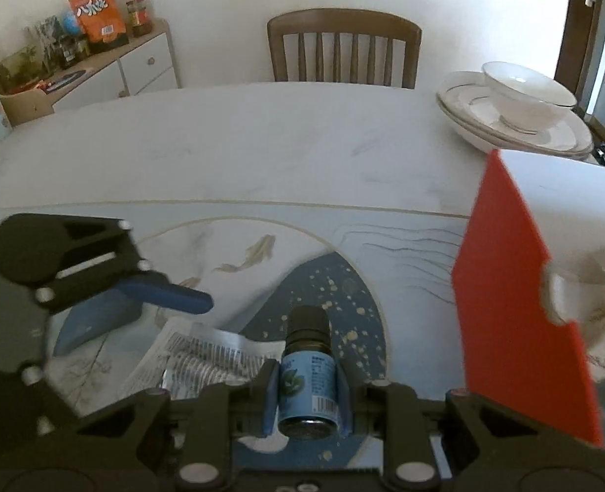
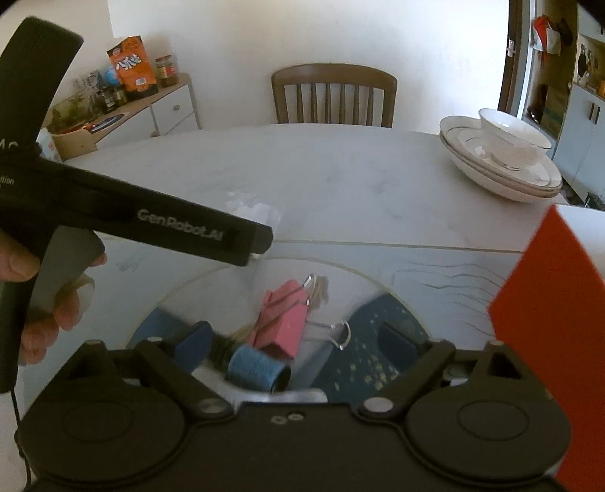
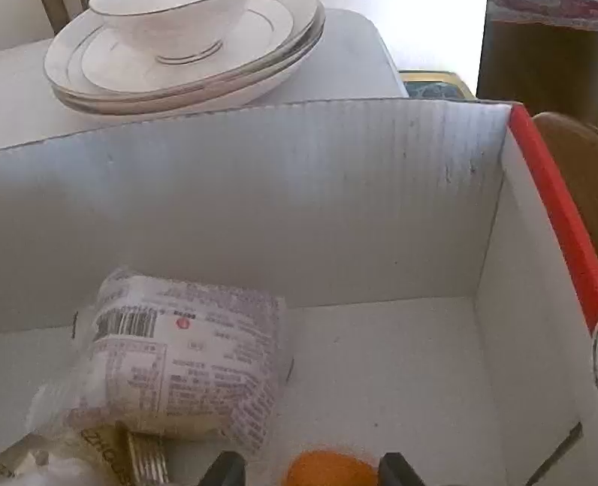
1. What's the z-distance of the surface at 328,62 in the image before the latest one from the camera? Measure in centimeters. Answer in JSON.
{"answer_cm": 85.8}
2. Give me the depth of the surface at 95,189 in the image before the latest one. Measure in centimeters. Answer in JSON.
{"answer_cm": 8.5}
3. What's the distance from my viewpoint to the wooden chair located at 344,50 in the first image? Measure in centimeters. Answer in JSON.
{"answer_cm": 101.5}
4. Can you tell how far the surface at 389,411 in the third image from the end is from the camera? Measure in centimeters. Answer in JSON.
{"answer_cm": 8.1}
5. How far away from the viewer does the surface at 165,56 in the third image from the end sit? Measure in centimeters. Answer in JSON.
{"answer_cm": 106.3}
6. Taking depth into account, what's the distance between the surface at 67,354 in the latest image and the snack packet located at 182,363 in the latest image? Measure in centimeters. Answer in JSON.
{"answer_cm": 10.1}
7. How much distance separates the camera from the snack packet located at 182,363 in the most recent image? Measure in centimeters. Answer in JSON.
{"answer_cm": 18.3}
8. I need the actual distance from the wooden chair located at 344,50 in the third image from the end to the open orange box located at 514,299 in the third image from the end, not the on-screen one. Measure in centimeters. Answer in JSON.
{"answer_cm": 106.9}
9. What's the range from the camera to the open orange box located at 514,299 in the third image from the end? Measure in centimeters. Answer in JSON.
{"answer_cm": 14.7}
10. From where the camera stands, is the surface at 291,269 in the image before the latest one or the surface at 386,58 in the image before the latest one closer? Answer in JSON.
{"answer": "surface at 291,269 in the image before the latest one"}
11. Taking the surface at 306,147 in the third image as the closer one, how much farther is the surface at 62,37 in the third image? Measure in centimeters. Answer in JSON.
{"answer_cm": 19.8}
